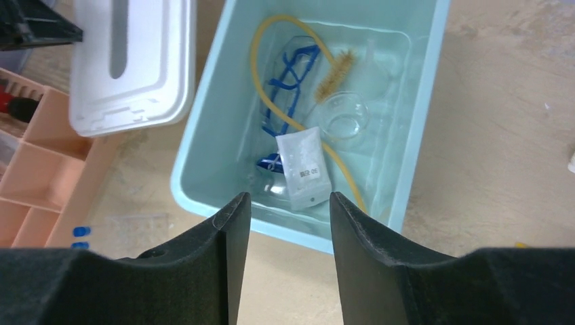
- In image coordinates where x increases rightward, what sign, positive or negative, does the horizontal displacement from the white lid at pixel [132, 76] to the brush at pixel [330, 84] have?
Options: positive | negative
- positive
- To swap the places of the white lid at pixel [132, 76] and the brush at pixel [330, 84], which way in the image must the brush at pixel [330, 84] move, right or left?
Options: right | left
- left
